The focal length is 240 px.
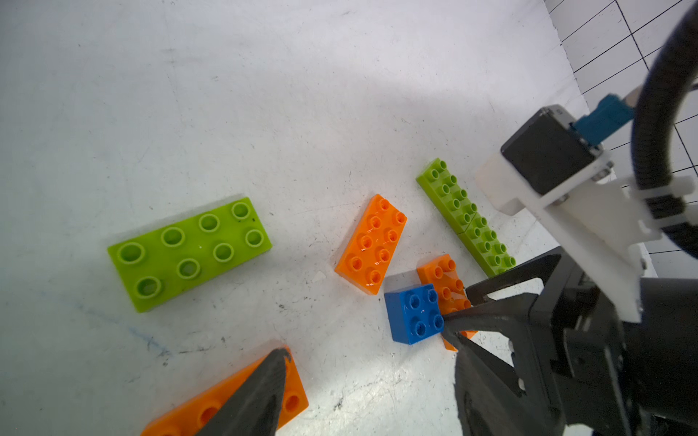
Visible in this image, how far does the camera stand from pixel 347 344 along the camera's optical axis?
0.513ft

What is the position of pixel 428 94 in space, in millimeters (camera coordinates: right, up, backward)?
(76, 125, -263)

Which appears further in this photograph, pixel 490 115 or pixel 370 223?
pixel 490 115

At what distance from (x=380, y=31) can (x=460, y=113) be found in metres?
0.120

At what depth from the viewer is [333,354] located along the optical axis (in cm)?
15.1

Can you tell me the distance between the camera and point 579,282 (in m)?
0.126

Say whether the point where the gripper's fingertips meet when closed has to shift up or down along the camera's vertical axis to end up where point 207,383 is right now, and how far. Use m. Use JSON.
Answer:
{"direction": "down", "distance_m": 0.025}

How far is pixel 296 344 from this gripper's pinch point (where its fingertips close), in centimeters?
6.2

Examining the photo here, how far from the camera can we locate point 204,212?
13.7 cm

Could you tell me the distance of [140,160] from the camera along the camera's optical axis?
128 millimetres

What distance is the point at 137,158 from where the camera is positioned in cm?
12.8

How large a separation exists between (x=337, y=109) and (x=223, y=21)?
0.311 feet

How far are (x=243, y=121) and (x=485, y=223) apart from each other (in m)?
0.220

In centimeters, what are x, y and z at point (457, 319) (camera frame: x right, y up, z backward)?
(6.7, -6.4, -16.5)

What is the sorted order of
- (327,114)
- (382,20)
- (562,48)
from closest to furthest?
(327,114) → (382,20) → (562,48)

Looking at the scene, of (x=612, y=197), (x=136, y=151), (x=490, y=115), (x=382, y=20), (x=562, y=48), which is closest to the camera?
(x=612, y=197)

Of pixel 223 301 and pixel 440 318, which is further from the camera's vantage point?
pixel 440 318

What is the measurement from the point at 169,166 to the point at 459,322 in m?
0.197

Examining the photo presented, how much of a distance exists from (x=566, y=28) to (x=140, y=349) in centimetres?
86.9

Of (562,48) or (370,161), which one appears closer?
(370,161)

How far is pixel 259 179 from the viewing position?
155mm

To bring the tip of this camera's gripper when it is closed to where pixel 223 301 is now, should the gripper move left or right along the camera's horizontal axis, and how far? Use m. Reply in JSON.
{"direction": "left", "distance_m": 0.072}

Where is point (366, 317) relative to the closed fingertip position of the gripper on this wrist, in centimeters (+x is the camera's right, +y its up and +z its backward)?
(0.7, -1.3, -7.2)

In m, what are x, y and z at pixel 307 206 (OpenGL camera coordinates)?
(-0.033, 0.008, -0.166)

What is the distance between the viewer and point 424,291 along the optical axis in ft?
0.558

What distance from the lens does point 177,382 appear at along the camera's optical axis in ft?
0.375

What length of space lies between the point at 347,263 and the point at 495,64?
1.235 feet
